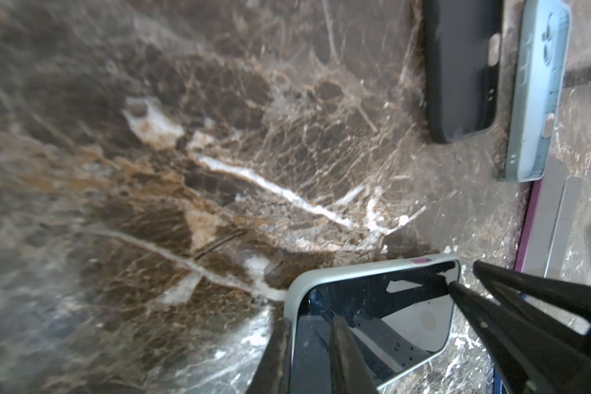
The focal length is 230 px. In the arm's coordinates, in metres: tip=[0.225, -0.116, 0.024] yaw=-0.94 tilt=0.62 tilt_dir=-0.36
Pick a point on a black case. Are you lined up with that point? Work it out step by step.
Black case: at (462, 23)
Where the gripper would land if it went straight down: (297, 321)
Error right in the picture ≈ 0.124 m
Error up in the picture ≈ 0.150 m
Picture right, in the arm's axes = (cos(yaw), sin(yaw)) = (cos(-0.94), sin(-0.94)) = (0.590, -0.808)
Picture up, in the arm's axes = (-sin(yaw), cos(yaw)) = (0.808, 0.590)
Move = error right * picture right + error up * picture up = 0.124 * (0.590, -0.808) + 0.150 * (0.808, 0.590) = (0.194, -0.012) m
Target = tip + move = (0.225, -0.116) + (0.194, -0.012) = (0.419, -0.128) m
Length of the move = sqrt(0.194^2 + (-0.012)^2) = 0.194 m
Lined up (within 0.02 m)? 0.194 >= 0.02, so no
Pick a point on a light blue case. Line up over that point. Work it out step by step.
Light blue case: at (548, 14)
Where the gripper would land if it went straight down: (297, 321)
Error right in the picture ≈ 0.265 m
Error up in the picture ≈ 0.194 m
Picture right, in the arm's axes = (cos(yaw), sin(yaw)) = (cos(-0.94), sin(-0.94)) = (0.590, -0.808)
Picture up, in the arm's axes = (-sin(yaw), cos(yaw)) = (0.808, 0.590)
Move = error right * picture right + error up * picture up = 0.265 * (0.590, -0.808) + 0.194 * (0.808, 0.590) = (0.313, -0.100) m
Target = tip + move = (0.225, -0.116) + (0.313, -0.100) = (0.538, -0.216) m
Length of the move = sqrt(0.313^2 + (-0.100)^2) = 0.329 m
Lined up before the move (within 0.02 m)? 0.329 >= 0.02, so no
